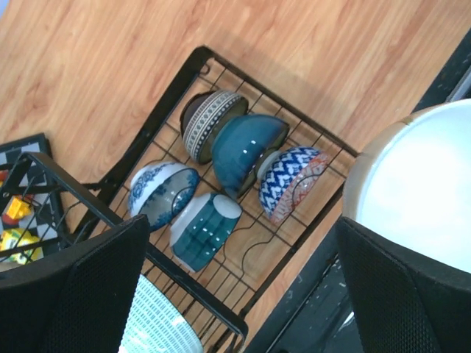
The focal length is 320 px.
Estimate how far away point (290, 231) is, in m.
0.49
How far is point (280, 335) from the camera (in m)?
0.50
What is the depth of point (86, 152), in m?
0.56
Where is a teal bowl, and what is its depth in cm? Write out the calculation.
Position in the image: (253, 134)
Edges: (218, 181), (267, 115)
Apparent span = sqrt((267 - 218)**2 + (181 - 115)**2) = 82 px
Real span ~ 10.4 cm
Depth = focal length * real span / apparent span = 320 * 10.4 / 82 = 40.6 cm
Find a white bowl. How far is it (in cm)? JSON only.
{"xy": [157, 329], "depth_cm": 22.9}
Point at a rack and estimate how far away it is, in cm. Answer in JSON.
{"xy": [205, 301], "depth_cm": 26.0}
